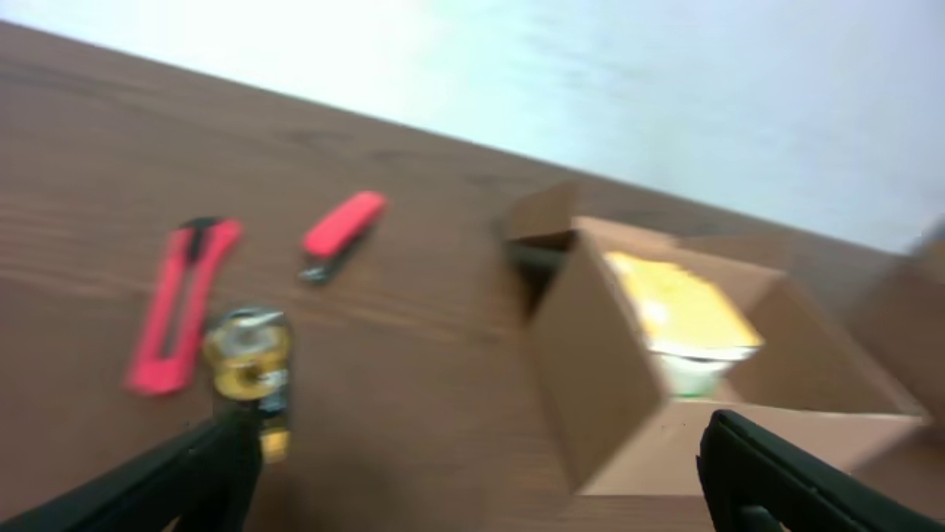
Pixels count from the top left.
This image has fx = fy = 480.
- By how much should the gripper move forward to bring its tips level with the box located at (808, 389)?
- Roughly 19.9 centimetres.
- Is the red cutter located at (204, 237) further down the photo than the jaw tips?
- No.
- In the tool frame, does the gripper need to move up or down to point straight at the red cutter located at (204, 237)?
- Shift down.
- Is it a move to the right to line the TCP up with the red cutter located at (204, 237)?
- No
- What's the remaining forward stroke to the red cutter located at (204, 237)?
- 22.9 centimetres or so.
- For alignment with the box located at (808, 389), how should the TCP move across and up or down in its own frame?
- Move the gripper 24.0 centimetres to the right and 15.7 centimetres down.
